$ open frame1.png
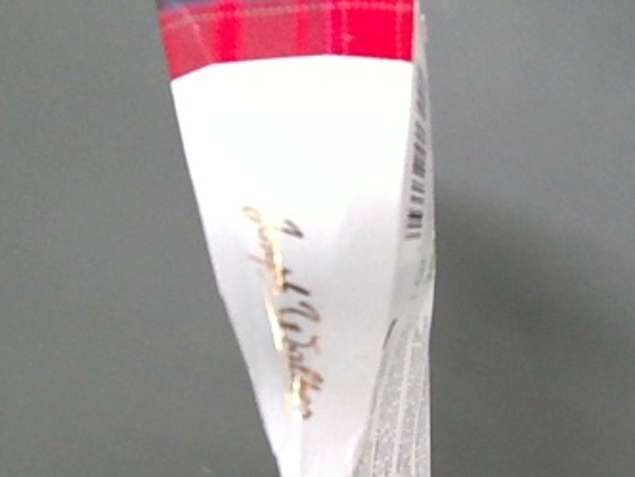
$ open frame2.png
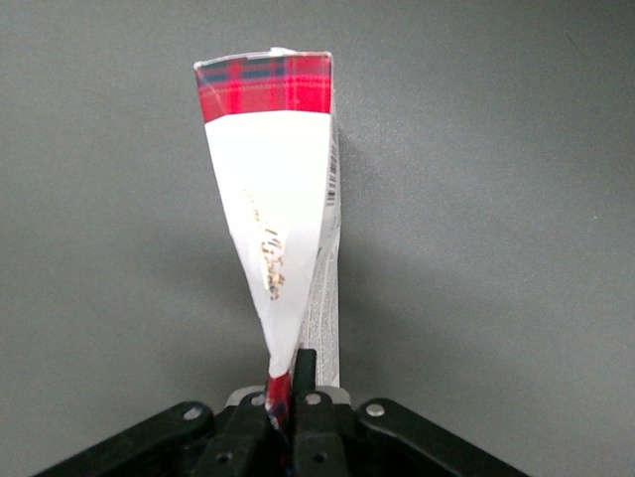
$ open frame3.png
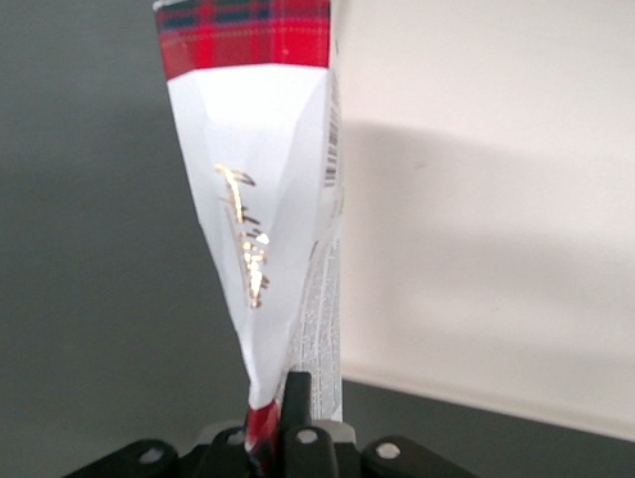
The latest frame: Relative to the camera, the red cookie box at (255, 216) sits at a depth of 0.116 m.
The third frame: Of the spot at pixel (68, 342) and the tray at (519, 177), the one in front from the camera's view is the tray at (519, 177).
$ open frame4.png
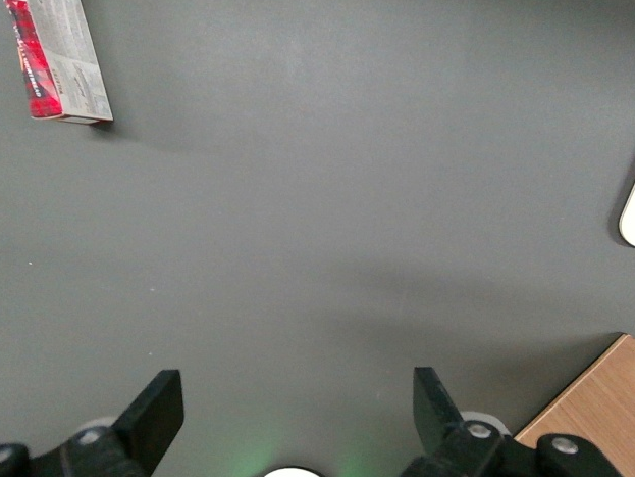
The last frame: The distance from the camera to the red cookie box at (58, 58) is 0.479 m.
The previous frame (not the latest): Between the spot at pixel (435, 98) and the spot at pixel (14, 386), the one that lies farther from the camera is the spot at pixel (14, 386).
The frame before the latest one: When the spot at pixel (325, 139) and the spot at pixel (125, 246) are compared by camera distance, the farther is the spot at pixel (125, 246).
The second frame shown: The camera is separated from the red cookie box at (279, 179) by 0.114 m.
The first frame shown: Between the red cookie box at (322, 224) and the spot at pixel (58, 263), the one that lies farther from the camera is the spot at pixel (58, 263).
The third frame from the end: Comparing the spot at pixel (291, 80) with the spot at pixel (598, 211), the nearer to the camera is the spot at pixel (291, 80).
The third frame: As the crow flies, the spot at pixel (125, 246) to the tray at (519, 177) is 0.241 m.
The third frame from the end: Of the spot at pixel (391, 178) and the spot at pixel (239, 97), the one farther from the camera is the spot at pixel (391, 178).
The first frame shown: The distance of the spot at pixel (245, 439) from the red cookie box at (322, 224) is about 0.488 m.
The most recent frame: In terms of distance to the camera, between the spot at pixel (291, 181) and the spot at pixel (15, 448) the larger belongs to the spot at pixel (291, 181).
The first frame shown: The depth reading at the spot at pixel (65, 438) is 0.607 m.
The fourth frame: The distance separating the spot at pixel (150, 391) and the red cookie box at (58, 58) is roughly 0.508 m.
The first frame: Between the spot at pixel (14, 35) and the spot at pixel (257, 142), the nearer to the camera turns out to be the spot at pixel (257, 142).
